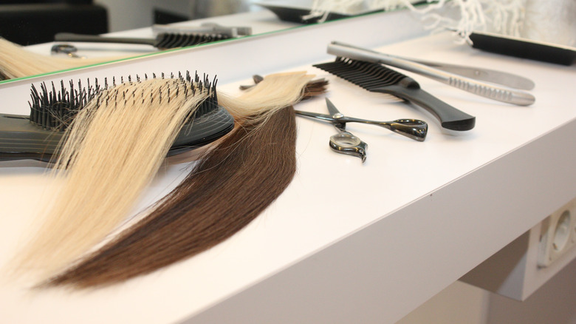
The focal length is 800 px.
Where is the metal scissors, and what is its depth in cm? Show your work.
Location: (353, 140)
Endpoints: (295, 111), (427, 132)
Apparent span = √((427 − 295)² + (132 − 111)²) = 134 px
Actual span ≈ 13.3 cm
Distance = focal length × actual span ÷ apparent span = 800 × 13.3 ÷ 134 = 79.4 cm
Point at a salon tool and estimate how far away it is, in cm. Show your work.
Location: (434, 74)
Endpoints: (328, 46), (533, 102)
Apparent span = √((533 − 328)² + (102 − 46)²) = 213 px
Actual span ≈ 24.3 cm
Distance = focal length × actual span ÷ apparent span = 800 × 24.3 ÷ 213 = 91.3 cm
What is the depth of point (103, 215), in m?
0.664
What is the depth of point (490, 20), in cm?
112.3
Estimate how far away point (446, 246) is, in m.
0.754
